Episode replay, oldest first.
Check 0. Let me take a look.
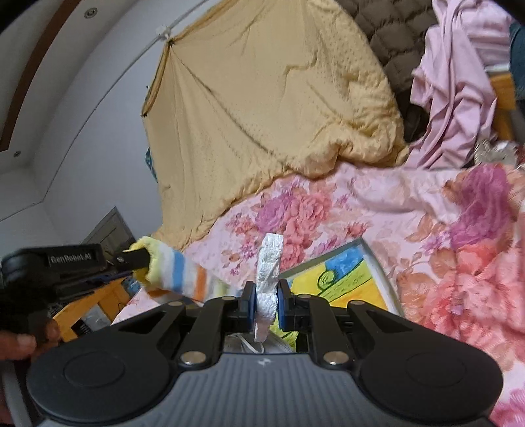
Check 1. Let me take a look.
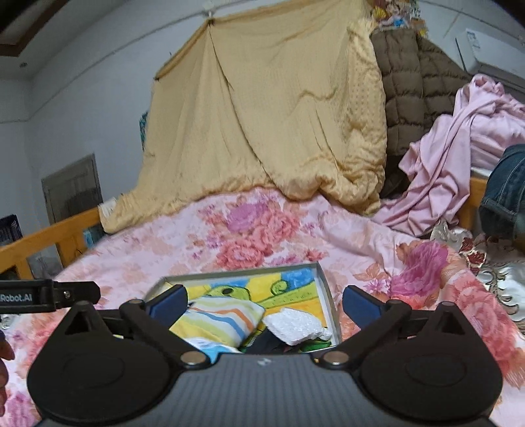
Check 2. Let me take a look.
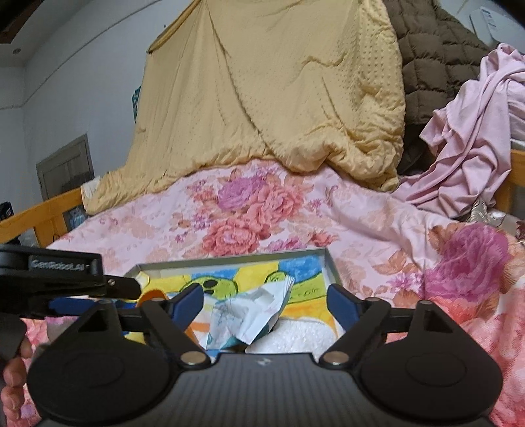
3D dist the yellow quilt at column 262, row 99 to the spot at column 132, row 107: 0.89 m
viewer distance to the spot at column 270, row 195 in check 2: 0.58 m
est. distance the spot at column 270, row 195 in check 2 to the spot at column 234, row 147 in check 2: 0.23 m
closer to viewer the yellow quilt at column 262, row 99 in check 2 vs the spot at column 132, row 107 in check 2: the yellow quilt at column 262, row 99 in check 2
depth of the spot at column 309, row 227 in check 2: 0.46 m
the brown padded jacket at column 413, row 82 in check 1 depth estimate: 0.54 m
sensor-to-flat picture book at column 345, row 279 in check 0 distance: 0.36 m
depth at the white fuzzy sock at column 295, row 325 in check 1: 0.30 m
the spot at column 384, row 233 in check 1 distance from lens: 0.46 m
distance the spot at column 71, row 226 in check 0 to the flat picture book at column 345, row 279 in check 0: 2.45 m
